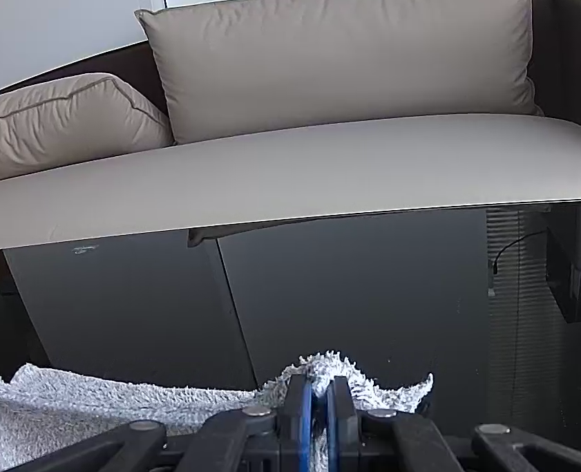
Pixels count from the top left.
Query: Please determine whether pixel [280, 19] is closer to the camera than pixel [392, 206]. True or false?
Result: false
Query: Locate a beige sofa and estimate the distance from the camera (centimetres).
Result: [325, 164], 81.3 centimeters
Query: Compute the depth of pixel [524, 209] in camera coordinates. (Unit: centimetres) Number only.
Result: 42.7
